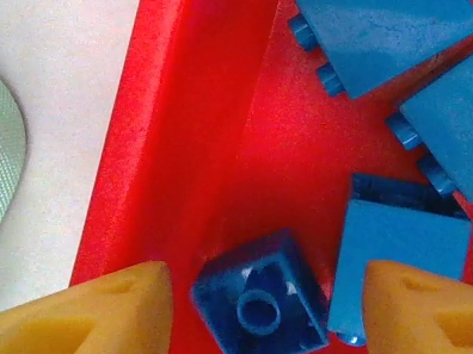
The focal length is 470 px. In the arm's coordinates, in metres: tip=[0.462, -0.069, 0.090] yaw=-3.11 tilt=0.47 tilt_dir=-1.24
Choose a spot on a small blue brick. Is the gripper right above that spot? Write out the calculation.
Small blue brick: at (260, 300)
Where the gripper would land: (295, 212)
Error right in the picture ≈ -0.009 m
Error up in the picture ≈ -0.022 m
Picture right, in the arm's axes = (cos(yaw), sin(yaw)) = (cos(-3.11), sin(-3.11)) = (-1.000, -0.032)
Picture up, in the arm's axes = (-sin(yaw), cos(yaw)) = (0.032, -1.000)
Move = error right × picture right + error up × picture up = -0.009 × (-1.000, -0.032) + (-0.022) × (0.032, -1.000) = (0.008, 0.022) m
Target = tip + move = (0.462, -0.069) + (0.008, 0.022) = (0.470, -0.047) m
Distance to move = √(0.008² + 0.022²) = 0.023 m
Lined up (within 0.02 m)? 0.023 ≥ 0.02, so no
